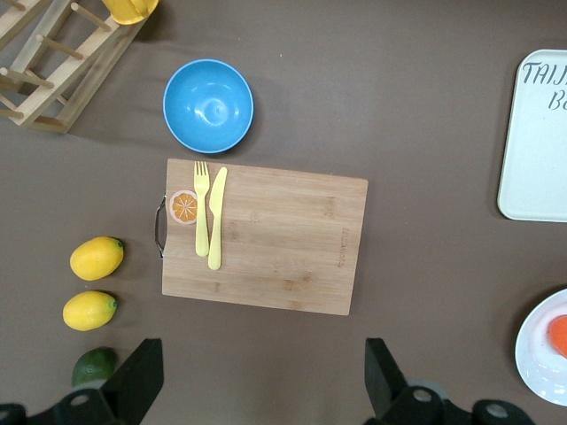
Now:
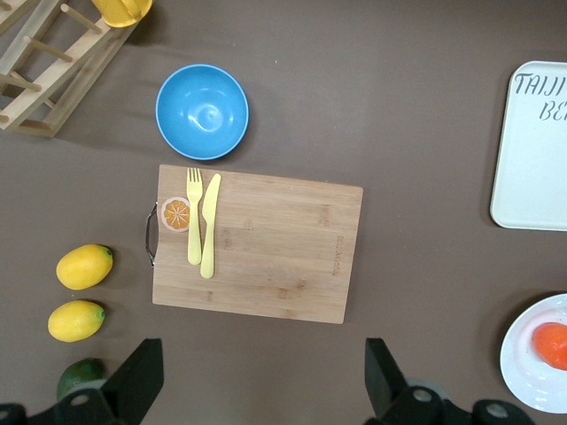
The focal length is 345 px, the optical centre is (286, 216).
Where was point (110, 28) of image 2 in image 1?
[118, 26]
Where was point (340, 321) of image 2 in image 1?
[346, 313]
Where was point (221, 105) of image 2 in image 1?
[227, 99]
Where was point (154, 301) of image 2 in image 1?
[163, 292]
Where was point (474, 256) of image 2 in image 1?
[481, 248]
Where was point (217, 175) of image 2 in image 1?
[223, 169]
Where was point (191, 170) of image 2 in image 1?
[198, 163]
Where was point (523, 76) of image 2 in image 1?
[531, 65]
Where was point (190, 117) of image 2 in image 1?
[196, 111]
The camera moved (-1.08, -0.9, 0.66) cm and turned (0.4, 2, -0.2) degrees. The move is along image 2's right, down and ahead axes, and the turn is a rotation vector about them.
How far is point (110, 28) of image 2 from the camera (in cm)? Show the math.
Match in image 1: (118, 26)
Lens distortion: small
Without the rotation = (118, 26) rotated by (-0.4, -2, 0.2) degrees = (104, 25)
Parallax in x = 104 - 110 = -6 px, too small to triangulate
Depth by eye ≈ 47.5 cm
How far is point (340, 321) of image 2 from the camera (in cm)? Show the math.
Match in image 1: (346, 313)
Lens distortion: small
Without the rotation = (346, 313) rotated by (-0.4, -2, 0.2) degrees = (333, 315)
Parallax in x = 333 - 340 = -7 px, too small to triangulate
Depth by eye ≈ 58.8 cm
